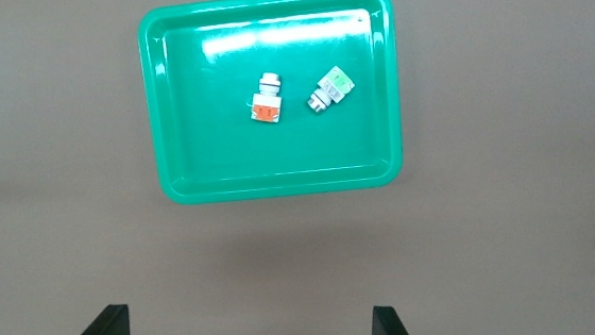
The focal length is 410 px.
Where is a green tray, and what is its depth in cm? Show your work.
Pixel: (207, 53)
Edge pixels: (148, 110), (397, 81)
Span in pixels = √((397 - 148)² + (110 - 81)²) = 251 px
True span ≈ 33.1 cm
Distance = focal length × true span / span in pixels = 410 × 33.1 / 251 = 54.1 cm
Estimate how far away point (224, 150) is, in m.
0.586
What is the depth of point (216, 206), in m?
0.600
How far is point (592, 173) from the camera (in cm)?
57.0
